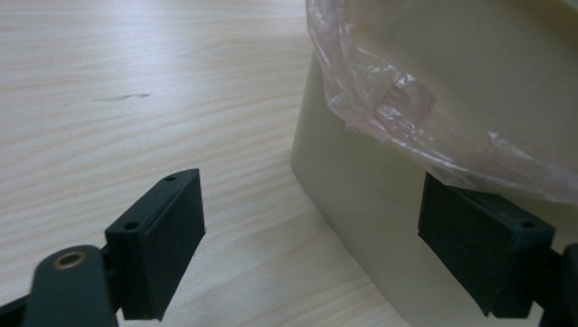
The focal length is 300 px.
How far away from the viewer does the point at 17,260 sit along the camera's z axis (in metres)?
0.131

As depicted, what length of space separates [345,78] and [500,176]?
5.1cm

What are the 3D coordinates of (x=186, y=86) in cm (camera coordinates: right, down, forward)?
(-7.5, -5.6, 21.6)

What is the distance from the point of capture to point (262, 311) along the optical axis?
13.9 centimetres

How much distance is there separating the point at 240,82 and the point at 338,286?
161 millimetres

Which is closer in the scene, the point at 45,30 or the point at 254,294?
the point at 254,294

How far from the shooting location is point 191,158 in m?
0.181

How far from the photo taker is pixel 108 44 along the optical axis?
0.228m

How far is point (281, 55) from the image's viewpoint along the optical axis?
0.260m

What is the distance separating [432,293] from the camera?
108mm

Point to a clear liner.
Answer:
[409,116]

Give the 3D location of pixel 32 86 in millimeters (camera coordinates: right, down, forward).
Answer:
(-166, -50, 190)

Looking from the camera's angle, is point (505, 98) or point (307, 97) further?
point (307, 97)

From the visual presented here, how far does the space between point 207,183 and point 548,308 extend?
0.152m

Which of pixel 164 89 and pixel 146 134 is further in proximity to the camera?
pixel 164 89

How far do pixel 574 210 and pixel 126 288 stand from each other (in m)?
0.110

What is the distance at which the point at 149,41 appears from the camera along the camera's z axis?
239 mm

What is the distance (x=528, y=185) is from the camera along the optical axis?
0.075 metres
